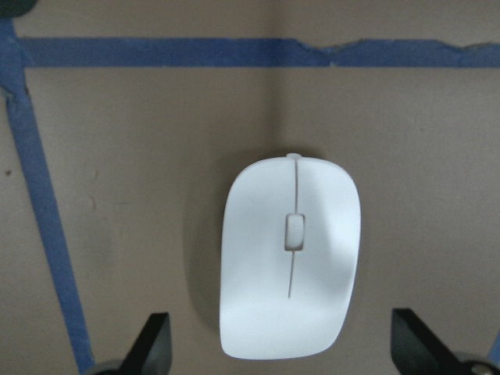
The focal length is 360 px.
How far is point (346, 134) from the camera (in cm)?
14.8
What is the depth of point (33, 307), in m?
0.174
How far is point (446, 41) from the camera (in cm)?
13.5
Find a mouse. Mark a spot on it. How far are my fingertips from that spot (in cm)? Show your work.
Where the fingertips would meet: at (279, 320), depth ≈ 16.0 cm
Mouse: at (292, 220), depth ≈ 14.3 cm
Ahead = object depth - fingertip depth = 14.3 - 16.0 = -1.7 cm
Right of the fingertips ≈ 0.4 cm
Down from the fingertips ≈ -4.6 cm
Straight-line distance = √(ahead² + right² + down²) = √((-1.7)² + 0.4² + (-4.6)²) = 4.9 cm
